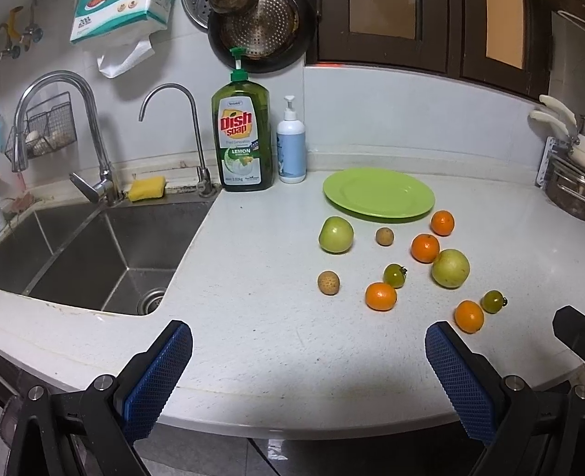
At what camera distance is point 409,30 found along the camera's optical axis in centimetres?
52.7

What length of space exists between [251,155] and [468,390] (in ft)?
1.738

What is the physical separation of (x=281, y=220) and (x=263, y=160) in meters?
0.150

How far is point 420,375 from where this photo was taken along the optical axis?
0.752 ft

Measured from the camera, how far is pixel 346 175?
592 millimetres

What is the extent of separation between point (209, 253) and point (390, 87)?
521mm

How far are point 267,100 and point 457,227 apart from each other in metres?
0.431

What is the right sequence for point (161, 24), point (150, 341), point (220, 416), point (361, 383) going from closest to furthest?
point (220, 416)
point (361, 383)
point (150, 341)
point (161, 24)

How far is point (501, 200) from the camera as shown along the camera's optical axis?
0.532 m

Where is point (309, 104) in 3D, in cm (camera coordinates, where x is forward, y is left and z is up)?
(58.9, -3.5, 30.2)

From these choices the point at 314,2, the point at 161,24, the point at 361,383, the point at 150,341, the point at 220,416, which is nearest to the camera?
the point at 220,416

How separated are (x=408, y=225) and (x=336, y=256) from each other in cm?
15.5

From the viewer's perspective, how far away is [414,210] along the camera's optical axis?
464mm

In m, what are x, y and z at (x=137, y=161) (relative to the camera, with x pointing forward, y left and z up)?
(0.675, 0.428, 0.209)

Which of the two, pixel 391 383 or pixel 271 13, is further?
pixel 271 13

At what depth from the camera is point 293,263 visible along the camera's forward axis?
38.3 centimetres

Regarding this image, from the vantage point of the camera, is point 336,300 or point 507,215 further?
point 507,215

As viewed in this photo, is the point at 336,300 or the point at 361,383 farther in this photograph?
the point at 336,300

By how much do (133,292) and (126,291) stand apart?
0.082ft

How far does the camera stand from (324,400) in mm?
220

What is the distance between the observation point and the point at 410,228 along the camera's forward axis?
44.2cm

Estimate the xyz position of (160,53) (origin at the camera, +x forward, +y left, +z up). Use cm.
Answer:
(51.3, 31.8, 43.4)

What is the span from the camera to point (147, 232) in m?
0.644
